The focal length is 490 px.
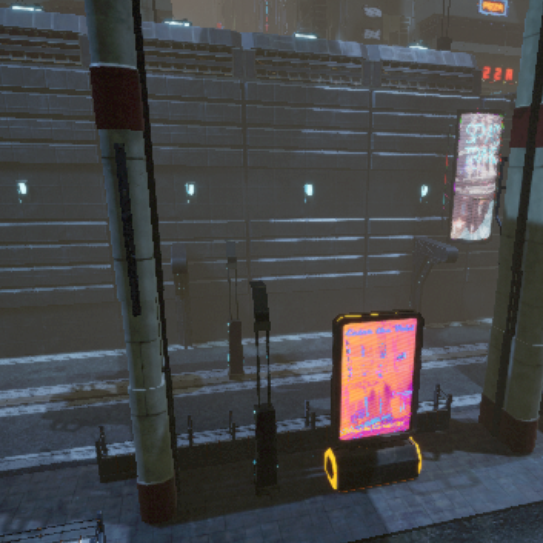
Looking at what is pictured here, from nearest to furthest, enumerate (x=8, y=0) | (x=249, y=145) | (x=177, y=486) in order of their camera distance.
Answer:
1. (x=177, y=486)
2. (x=249, y=145)
3. (x=8, y=0)

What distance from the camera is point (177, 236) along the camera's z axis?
924 inches

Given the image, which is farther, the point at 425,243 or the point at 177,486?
the point at 425,243

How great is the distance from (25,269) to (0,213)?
2.46 meters

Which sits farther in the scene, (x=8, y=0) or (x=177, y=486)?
(x=8, y=0)

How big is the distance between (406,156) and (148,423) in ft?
60.9

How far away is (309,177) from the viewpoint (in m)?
24.1

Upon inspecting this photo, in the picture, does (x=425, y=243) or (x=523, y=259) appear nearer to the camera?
(x=523, y=259)

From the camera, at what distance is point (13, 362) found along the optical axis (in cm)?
2302

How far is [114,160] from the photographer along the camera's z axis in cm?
1031

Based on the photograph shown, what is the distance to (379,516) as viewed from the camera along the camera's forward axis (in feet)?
38.8

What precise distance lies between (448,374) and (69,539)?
14997 millimetres

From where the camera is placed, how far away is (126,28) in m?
9.97

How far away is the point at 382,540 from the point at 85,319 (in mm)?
17234

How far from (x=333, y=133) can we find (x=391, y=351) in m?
10.7

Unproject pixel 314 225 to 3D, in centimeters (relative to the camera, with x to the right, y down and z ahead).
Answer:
(224, -222, 2440)

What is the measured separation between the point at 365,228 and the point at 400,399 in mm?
9865

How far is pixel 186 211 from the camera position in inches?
926

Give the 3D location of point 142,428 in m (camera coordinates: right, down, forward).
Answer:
(-2.88, 3.61, 11.52)

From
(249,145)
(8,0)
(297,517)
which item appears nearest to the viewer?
(297,517)

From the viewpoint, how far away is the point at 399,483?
13.0 meters

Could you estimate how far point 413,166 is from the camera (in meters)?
24.6

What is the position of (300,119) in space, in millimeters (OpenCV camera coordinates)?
(1490, -6925, 23279)
